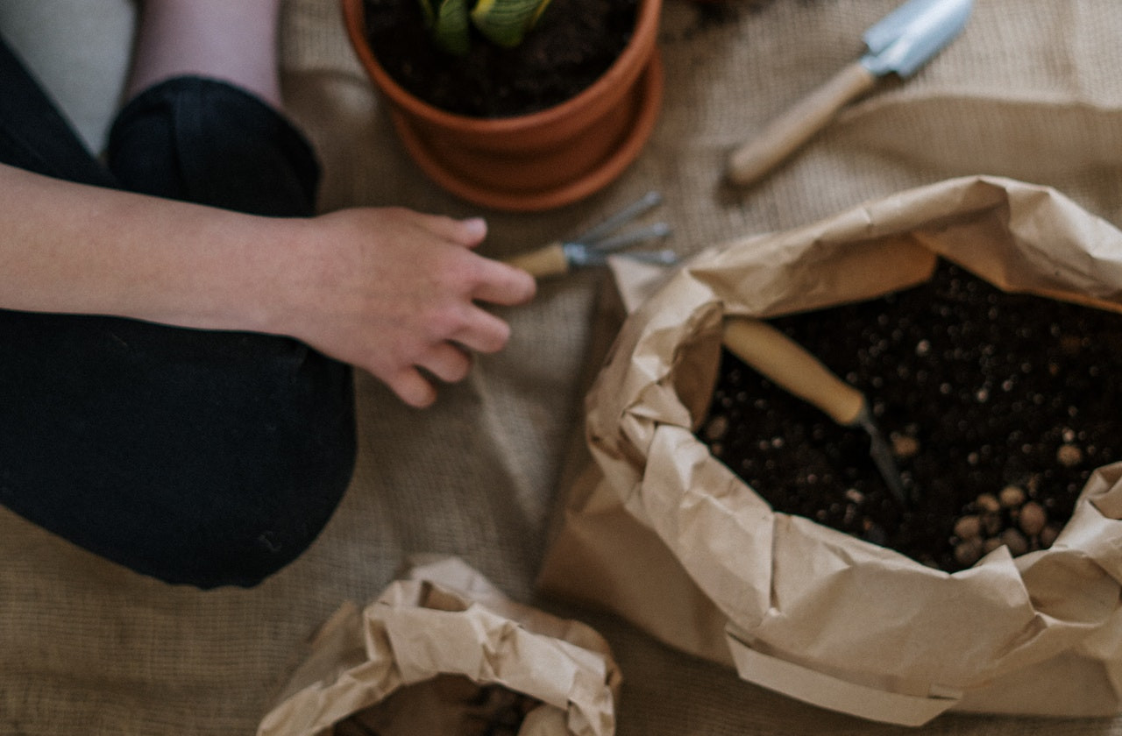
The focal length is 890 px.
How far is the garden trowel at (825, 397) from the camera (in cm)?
66.0
